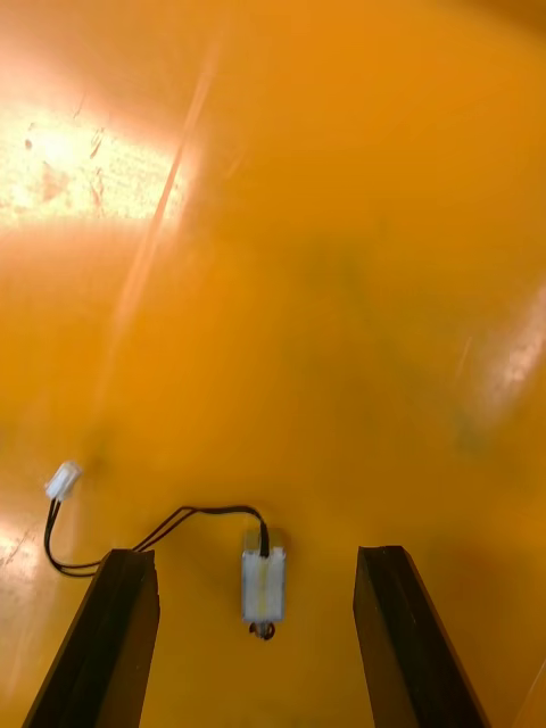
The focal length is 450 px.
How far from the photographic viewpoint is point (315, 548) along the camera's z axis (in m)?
0.125

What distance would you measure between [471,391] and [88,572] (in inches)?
4.56

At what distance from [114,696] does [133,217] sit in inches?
3.76

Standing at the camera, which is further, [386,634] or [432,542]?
[432,542]

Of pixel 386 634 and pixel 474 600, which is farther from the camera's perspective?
pixel 474 600

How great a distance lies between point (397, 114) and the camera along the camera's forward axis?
10.8cm

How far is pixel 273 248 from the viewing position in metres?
0.111

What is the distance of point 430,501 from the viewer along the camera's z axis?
0.125 metres

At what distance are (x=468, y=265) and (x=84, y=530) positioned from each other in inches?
4.85

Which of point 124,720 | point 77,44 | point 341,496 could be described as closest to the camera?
point 124,720

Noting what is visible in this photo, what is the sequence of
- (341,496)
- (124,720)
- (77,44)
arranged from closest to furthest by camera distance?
(124,720), (77,44), (341,496)

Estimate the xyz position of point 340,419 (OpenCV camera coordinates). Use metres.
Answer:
(0.021, 0.018, 0.119)

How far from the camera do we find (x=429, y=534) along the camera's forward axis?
0.415 feet

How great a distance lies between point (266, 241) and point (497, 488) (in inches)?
3.72

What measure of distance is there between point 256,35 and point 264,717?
186 mm

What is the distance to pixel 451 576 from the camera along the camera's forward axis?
5.09 inches

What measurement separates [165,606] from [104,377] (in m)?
0.068

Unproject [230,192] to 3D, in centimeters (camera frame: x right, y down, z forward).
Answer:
(-0.8, -3.9, 10.8)

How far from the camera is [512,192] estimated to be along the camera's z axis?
113 millimetres

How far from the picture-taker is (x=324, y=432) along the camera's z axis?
12.0 cm

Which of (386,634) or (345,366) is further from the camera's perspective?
(345,366)

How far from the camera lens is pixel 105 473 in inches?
4.62

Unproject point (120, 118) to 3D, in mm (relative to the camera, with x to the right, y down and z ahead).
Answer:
(-33, -55, 104)
